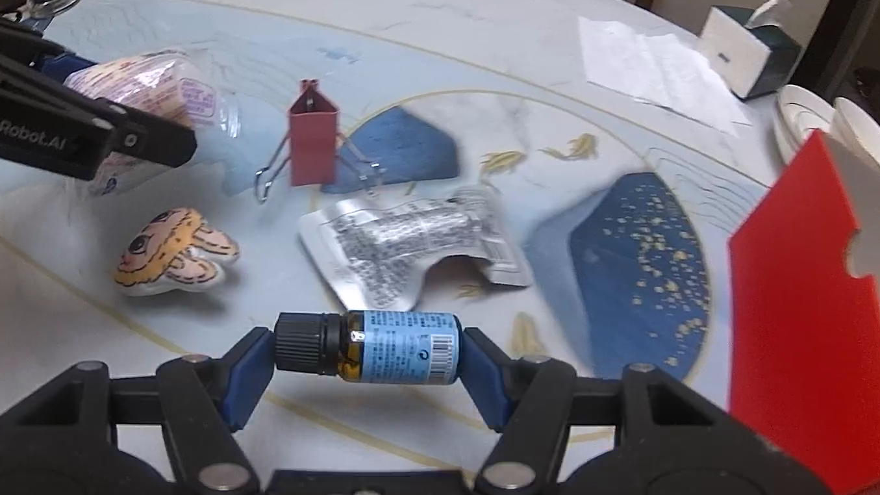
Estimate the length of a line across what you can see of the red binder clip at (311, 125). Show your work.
Real size ≈ 5.7 cm
Edges: (306, 80), (318, 184)
Apparent size = √((318 − 306)² + (184 − 80)²) = 105 px
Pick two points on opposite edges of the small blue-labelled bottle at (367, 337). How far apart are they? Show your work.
Real size ≈ 2.1 cm
Edges: (366, 382), (368, 311)
Apparent size = √((368 − 366)² + (382 − 311)²) = 71 px
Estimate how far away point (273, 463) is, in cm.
17.2
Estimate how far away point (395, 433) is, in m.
0.184
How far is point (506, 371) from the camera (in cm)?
10.1
